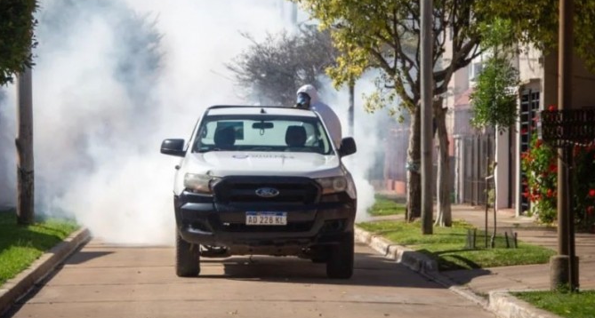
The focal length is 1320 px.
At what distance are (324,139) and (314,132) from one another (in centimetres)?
22

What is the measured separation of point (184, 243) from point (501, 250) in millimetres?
4456

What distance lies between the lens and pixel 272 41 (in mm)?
58363

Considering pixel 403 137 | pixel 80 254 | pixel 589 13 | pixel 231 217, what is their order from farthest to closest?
pixel 403 137 > pixel 589 13 > pixel 80 254 > pixel 231 217

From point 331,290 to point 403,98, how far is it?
1161 centimetres

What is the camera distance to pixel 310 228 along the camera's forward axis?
14.8 meters

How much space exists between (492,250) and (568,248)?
468cm

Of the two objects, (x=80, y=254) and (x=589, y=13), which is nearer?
(x=80, y=254)

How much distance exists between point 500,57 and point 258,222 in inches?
580

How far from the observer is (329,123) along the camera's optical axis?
1964 cm

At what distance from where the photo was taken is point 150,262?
17.5 meters

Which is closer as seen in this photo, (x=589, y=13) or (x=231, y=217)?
(x=231, y=217)

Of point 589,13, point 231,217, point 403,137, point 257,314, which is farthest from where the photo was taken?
point 403,137

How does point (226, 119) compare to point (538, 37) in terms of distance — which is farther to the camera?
point (538, 37)

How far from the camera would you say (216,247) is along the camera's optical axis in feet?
49.8

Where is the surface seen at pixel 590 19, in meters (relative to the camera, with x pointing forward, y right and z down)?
(23.58, 5.18, -2.48)

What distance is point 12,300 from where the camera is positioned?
13.1 metres

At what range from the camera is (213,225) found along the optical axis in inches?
580

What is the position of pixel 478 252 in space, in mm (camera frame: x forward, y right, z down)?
(17131, 2340, 1211)

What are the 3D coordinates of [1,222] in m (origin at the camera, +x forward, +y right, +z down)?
(23.52, -5.29, 1.14)

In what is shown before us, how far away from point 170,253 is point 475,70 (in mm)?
24735

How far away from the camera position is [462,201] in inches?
1531

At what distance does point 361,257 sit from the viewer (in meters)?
19.1
